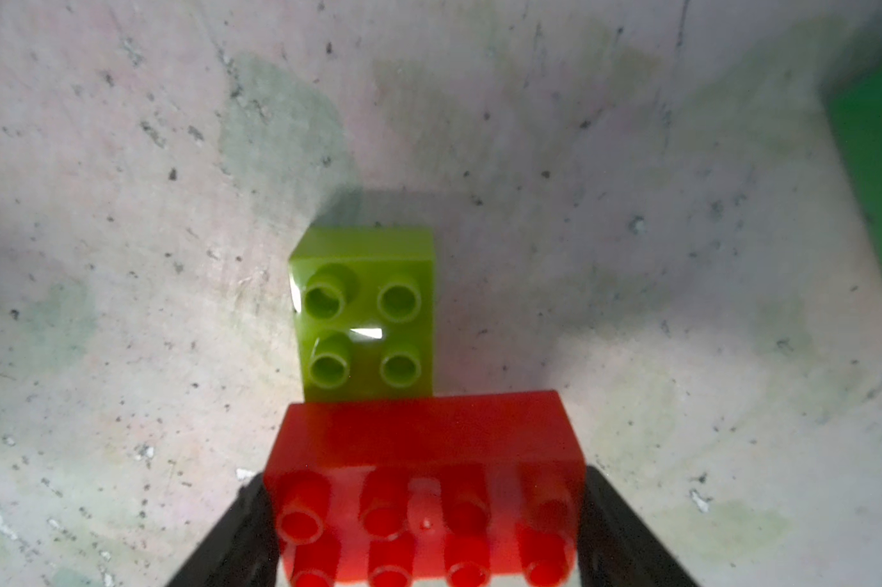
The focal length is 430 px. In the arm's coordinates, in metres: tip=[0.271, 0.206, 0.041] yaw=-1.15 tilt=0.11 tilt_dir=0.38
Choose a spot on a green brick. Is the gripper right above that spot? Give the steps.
Green brick: at (360, 270)
Going straight down, the gripper lands at: (418, 486)
Error right in the image ≈ -0.012 m
Error up in the image ≈ 0.046 m
Image right, in the arm's axes = (cos(yaw), sin(yaw)) = (cos(-1.15), sin(-1.15)) = (0.408, -0.913)
Image up, in the arm's axes = (-sin(yaw), cos(yaw)) = (0.913, 0.408)
Move = error right × image right + error up × image up = -0.012 × (0.408, -0.913) + 0.046 × (0.913, 0.408) = (0.037, 0.030) m
Target = tip + move = (0.271, 0.206) + (0.037, 0.030) = (0.308, 0.236) m
Distance to move = √(0.037² + 0.030²) = 0.048 m
Lined up (within 0.02 m)? 0.048 ≥ 0.02, so no
